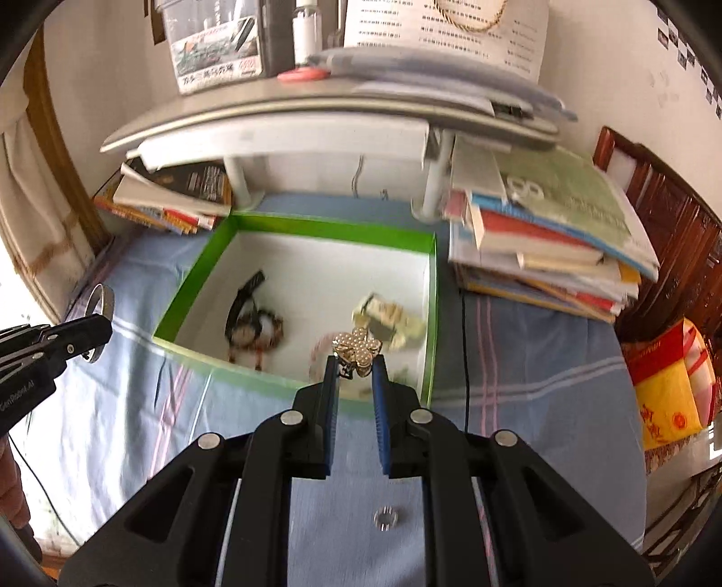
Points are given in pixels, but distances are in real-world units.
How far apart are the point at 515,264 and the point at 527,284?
78 mm

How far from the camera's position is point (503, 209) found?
23.7cm

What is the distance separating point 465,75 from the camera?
6.62 inches

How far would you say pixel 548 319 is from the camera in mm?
316

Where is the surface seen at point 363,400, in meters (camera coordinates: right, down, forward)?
(0.005, 0.084, 0.206)

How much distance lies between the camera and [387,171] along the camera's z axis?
18.81 inches

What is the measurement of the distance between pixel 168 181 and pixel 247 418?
0.399 m

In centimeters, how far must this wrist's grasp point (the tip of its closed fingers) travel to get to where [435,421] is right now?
6.0

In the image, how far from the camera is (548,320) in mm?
315

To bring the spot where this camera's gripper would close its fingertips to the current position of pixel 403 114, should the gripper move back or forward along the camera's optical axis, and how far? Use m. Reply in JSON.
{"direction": "forward", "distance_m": 0.022}

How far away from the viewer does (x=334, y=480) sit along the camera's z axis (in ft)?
0.730

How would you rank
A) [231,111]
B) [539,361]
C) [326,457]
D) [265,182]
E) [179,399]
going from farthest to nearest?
[265,182], [539,361], [179,399], [231,111], [326,457]

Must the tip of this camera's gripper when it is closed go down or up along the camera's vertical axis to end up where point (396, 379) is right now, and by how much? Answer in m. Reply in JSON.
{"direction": "down", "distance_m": 0.054}

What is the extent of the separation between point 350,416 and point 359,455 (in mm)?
42

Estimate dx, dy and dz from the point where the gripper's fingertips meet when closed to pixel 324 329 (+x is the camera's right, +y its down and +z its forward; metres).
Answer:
(-0.040, 0.005, 0.193)

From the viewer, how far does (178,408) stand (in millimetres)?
254

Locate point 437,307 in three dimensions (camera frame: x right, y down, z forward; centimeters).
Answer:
(7.5, 1.3, 25.7)

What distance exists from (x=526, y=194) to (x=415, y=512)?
32.4 centimetres

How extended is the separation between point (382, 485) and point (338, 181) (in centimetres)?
49.9

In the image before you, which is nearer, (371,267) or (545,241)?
(545,241)

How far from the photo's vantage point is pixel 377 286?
1.184ft

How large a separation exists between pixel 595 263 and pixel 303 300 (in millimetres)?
377

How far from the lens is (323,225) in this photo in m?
0.336

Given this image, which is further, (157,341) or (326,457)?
(157,341)

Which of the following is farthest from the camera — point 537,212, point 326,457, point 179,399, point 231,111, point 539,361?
point 539,361

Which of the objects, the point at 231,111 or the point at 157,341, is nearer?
the point at 231,111

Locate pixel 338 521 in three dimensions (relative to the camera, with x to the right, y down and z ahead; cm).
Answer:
(-1.8, 21.4, 19.5)
